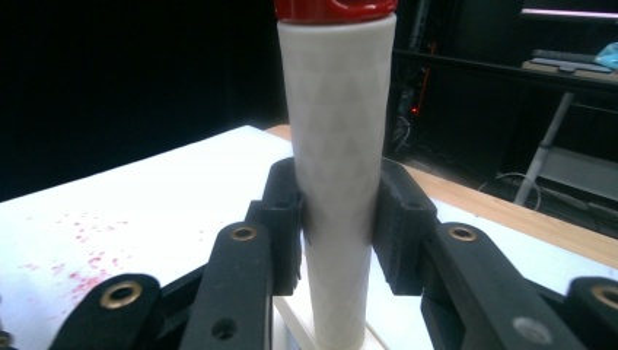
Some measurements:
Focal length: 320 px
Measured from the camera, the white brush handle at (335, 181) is eighty millimetres away.
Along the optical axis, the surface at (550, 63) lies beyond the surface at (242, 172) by five hundred forty-three millimetres.
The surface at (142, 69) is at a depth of one thousand seventeen millimetres.
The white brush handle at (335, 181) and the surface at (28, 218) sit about three hundred eighty-four millimetres from each other.
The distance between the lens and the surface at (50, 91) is eight hundred thirty-four millimetres.
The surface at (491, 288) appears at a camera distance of fifty-five millimetres.
